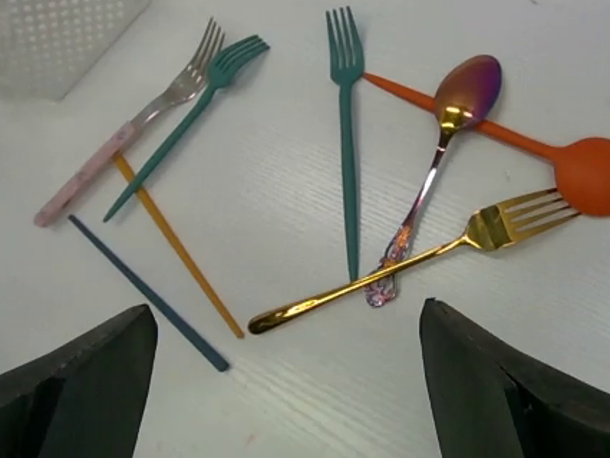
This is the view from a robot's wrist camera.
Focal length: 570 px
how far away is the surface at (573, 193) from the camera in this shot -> ~0.299 m
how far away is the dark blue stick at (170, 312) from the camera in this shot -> ~0.397 m
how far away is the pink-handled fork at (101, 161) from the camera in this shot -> ~0.433 m
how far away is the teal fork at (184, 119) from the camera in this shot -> ~0.410 m
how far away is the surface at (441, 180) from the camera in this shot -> ~0.337 m
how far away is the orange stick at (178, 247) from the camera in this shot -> ~0.401 m
